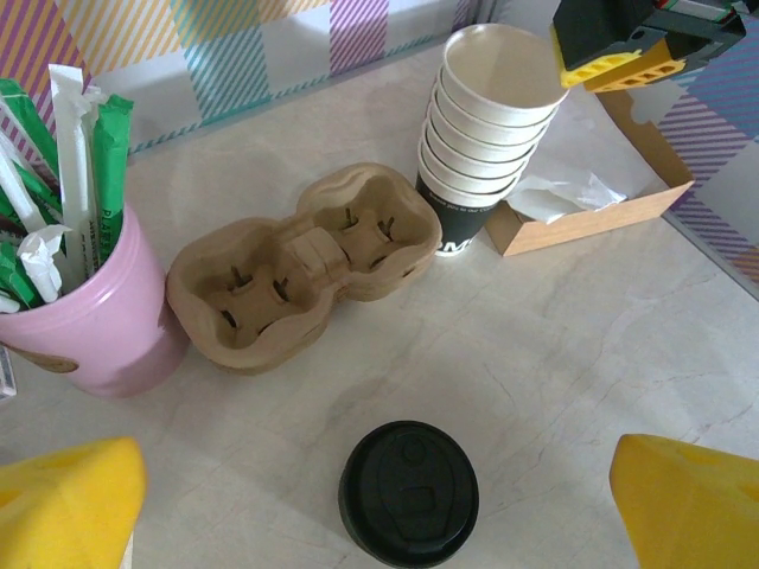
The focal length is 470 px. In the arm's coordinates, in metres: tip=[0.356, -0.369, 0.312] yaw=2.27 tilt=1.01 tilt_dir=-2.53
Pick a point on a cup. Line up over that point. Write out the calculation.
Cup: pixel (112, 334)
Going straight down, the gripper lands at: (325, 540)
Error right in the picture ≈ -0.144 m
Error up in the picture ≈ 0.110 m
Picture right, in the arm's axes = (cos(yaw), sin(yaw)) = (cos(2.27), sin(2.27)) = (-0.644, 0.765)
Picture up, in the arm's axes = (-sin(yaw), cos(yaw)) = (-0.765, -0.644)
Move = error right · picture right + error up · picture up = -0.144 · (-0.644, 0.765) + 0.110 · (-0.765, -0.644) = (0.009, -0.181) m
New position = tip + move = (0.356, -0.369) + (0.009, -0.181) = (0.365, -0.550) m
Distance to move = √(0.009² + (-0.181)²) = 0.181 m
Lined up before moving (within 0.02 m)? 0.181 ≥ 0.02, so no
